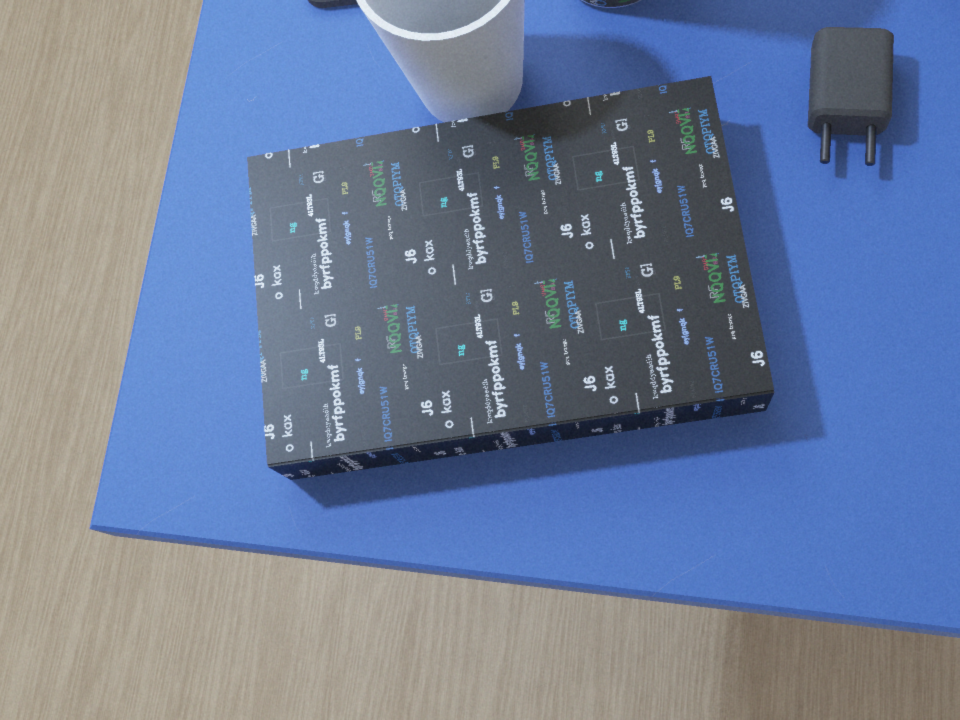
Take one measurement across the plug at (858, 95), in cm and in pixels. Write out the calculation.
Actual size ≈ 3.4 cm
Edges: (809, 94), (891, 97)
Size in pixels = √((891 − 809)² + (97 − 94)²) = 82 px
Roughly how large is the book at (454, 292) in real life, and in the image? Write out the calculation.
Actual size ≈ 20.7 cm
Edges: (258, 327), (744, 242)
Size in pixels = √((744 − 258)² + (327 − 242)²) = 493 px
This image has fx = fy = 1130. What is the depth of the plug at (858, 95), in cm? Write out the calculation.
Depth = focal length × actual size ÷ size in pixels = 1130 × 3.4 ÷ 82 = 46.9 cm
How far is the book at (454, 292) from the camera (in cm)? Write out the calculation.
Depth = focal length × actual size ÷ size in pixels = 1130 × 20.7 ÷ 493 = 47.4 cm
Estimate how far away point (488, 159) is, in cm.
49.0
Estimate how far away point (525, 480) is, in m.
0.48
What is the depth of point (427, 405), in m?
0.46
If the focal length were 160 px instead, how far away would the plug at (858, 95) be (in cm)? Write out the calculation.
Depth = focal length × actual size ÷ size in pixels = 160 × 3.4 ÷ 82 = 6.6 cm
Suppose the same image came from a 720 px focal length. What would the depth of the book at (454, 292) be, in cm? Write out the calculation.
Depth = focal length × actual size ÷ size in pixels = 720 × 20.7 ÷ 493 = 30.2 cm
